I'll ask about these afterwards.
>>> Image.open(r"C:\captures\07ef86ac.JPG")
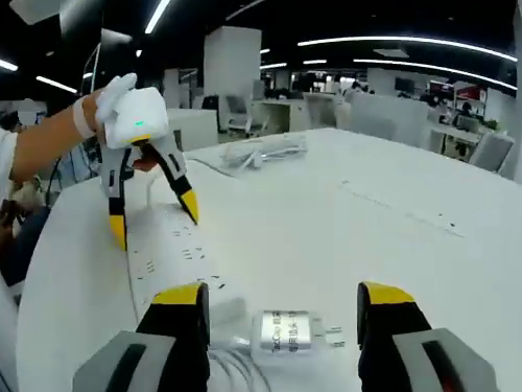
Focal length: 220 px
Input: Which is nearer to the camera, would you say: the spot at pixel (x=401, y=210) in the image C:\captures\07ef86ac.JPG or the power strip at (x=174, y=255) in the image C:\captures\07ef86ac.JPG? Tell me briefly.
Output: Closer: the power strip at (x=174, y=255) in the image C:\captures\07ef86ac.JPG
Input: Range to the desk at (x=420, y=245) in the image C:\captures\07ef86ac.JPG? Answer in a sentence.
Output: The desk at (x=420, y=245) in the image C:\captures\07ef86ac.JPG sits about 22.4 centimetres away.
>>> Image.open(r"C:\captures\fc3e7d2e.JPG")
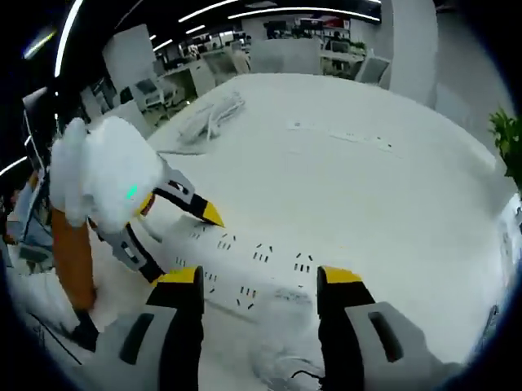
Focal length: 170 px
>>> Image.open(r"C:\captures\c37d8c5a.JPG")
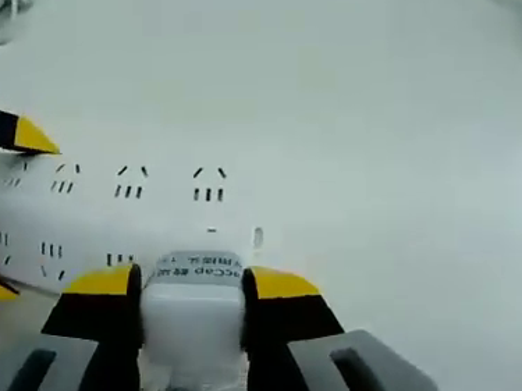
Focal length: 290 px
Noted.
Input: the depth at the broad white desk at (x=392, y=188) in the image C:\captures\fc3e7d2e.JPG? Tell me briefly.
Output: 23.5 centimetres.
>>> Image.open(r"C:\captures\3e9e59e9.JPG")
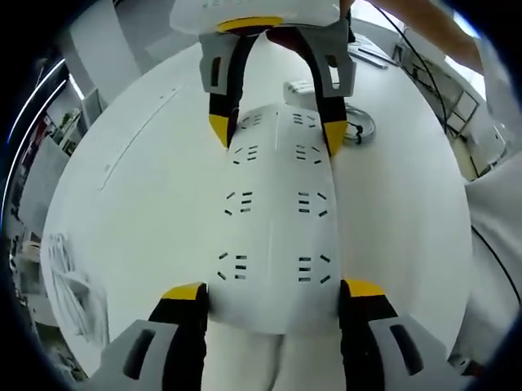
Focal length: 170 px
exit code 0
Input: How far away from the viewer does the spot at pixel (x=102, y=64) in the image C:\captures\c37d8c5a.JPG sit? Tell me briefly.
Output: About 20.3 centimetres from the camera.
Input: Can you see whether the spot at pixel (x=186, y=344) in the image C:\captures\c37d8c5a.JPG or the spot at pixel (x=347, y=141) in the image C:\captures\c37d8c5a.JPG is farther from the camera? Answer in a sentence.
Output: The spot at pixel (x=347, y=141) in the image C:\captures\c37d8c5a.JPG is further.
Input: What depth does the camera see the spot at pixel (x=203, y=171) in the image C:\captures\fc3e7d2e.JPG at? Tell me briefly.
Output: Approximately 31.9 centimetres.
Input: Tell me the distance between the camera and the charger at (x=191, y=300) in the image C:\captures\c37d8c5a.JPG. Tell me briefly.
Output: Roughly 8.6 centimetres from the viewpoint.
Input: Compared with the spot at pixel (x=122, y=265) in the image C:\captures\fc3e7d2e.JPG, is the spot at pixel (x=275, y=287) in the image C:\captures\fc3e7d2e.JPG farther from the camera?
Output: no
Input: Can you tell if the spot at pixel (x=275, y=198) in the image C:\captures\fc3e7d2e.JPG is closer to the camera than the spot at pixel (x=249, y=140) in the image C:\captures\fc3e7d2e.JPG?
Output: yes
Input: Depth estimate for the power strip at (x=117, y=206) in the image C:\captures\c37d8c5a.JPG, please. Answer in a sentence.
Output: It's 15.2 centimetres away.
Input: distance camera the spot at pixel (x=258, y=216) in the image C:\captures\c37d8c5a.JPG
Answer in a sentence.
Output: It's roughly 18.3 centimetres from the lens.
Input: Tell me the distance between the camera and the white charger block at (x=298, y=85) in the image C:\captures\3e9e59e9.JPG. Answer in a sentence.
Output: It's 17.3 centimetres away.
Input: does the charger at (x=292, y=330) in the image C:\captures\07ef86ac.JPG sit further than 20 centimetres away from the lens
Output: no
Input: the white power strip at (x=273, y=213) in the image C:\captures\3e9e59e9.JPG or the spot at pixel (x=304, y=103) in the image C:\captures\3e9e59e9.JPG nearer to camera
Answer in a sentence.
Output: The closer one is the white power strip at (x=273, y=213) in the image C:\captures\3e9e59e9.JPG.
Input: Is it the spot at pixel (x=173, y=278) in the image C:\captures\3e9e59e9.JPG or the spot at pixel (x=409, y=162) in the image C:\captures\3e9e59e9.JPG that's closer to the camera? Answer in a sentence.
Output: It's the spot at pixel (x=173, y=278) in the image C:\captures\3e9e59e9.JPG.
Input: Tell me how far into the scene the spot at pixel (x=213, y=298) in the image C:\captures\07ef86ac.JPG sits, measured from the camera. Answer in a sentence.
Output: It's about 18.2 centimetres away.
